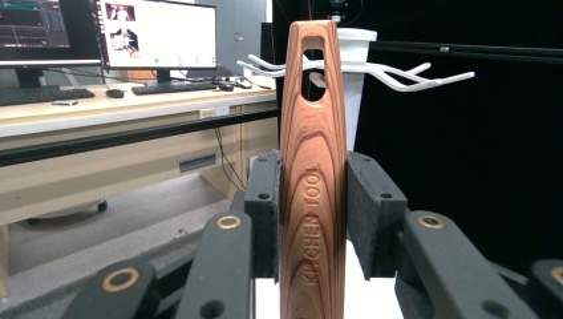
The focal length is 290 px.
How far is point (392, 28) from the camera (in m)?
1.17
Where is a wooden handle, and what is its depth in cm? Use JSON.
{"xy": [314, 129], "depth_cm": 9.6}
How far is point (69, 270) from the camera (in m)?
1.42
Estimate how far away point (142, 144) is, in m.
1.45
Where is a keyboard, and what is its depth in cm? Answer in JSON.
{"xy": [162, 88], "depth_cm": 164.8}
